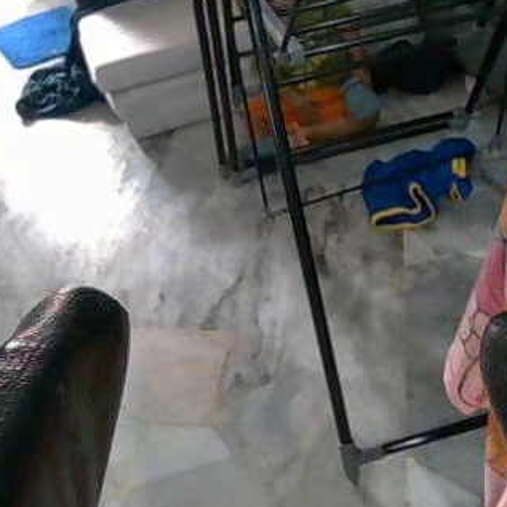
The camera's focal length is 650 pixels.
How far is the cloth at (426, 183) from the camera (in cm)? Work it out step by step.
Actual size ≈ 21.1 cm
Opposite edges: (365, 203), (467, 171)
Size in the image = √((467 − 365)² + (203 − 171)²) = 107 px
Distance = focal length × actual size ÷ size in the image = 650 × 21.1 ÷ 107 = 128.2 cm
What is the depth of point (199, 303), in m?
1.19
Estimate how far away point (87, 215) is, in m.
1.43
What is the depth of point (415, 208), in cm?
125.7
